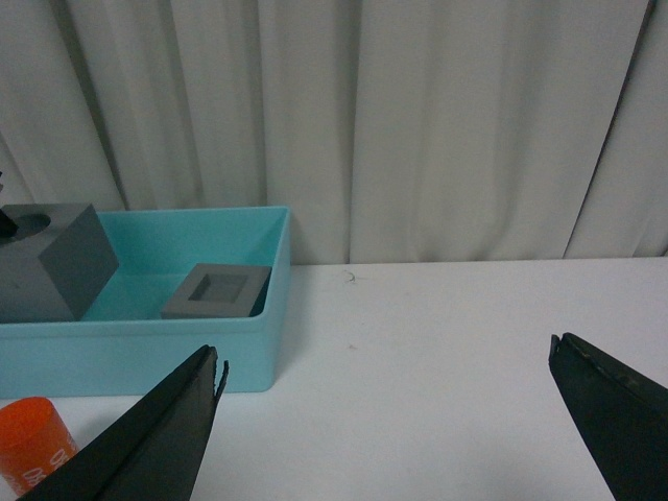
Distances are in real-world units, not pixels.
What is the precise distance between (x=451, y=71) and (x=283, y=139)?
20.9cm

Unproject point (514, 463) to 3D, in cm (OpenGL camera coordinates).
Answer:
(15.2, -17.7, -34.9)

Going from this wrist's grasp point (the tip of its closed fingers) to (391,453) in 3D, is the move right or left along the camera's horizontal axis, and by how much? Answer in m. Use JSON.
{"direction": "right", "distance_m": 0.042}

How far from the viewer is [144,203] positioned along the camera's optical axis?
1.883 feet

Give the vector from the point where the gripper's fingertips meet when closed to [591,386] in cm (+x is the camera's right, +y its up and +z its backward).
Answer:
(4.6, -0.5, 1.4)

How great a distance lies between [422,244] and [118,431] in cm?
56.4

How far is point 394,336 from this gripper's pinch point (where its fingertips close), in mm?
397

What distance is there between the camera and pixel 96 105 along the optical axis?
0.517 meters

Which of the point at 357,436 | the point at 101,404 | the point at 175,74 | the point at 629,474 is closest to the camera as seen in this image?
the point at 629,474

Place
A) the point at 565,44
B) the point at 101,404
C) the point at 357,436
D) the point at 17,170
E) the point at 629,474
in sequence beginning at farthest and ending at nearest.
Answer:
the point at 17,170, the point at 565,44, the point at 101,404, the point at 357,436, the point at 629,474

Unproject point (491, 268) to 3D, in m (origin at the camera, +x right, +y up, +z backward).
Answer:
(0.227, -0.019, -0.601)

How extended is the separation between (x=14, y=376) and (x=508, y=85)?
609 millimetres

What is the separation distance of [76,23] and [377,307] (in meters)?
0.481

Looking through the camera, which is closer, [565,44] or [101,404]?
[101,404]

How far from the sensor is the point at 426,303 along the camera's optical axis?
1.763ft

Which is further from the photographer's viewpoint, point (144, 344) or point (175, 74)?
point (175, 74)

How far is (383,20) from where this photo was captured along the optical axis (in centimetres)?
43.0

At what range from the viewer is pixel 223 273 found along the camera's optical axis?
45.8 centimetres

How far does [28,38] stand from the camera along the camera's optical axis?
0.446 meters

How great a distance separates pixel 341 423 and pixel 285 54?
388 millimetres

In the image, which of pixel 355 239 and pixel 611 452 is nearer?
pixel 611 452

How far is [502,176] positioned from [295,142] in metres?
0.273

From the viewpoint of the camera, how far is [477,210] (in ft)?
1.880

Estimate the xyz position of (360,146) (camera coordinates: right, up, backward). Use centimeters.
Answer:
(3.2, 13.3, -50.7)

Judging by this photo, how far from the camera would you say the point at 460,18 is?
43.9 cm

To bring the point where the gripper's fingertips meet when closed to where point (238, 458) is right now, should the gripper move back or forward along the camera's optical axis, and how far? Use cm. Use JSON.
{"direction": "forward", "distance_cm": 25.8}

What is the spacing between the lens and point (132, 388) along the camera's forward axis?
0.413m
